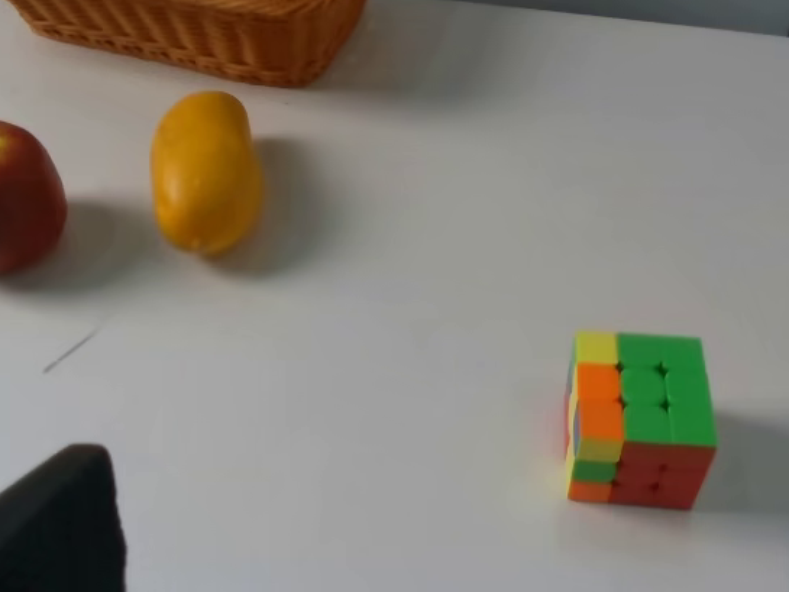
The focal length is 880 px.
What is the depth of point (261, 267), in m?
0.465
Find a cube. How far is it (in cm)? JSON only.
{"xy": [640, 429], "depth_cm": 32.3}
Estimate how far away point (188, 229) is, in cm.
43.6
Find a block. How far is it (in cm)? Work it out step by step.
Pixel: (598, 381)
Opposite edges: (576, 382), (620, 382)
Size in the image = 620 - 576 = 44 px
Physical size ~ 1.6 cm
Depth = focal length * physical size / size in the image = 880 * 1.6 / 44 = 32.0 cm
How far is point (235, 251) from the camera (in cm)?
47.0
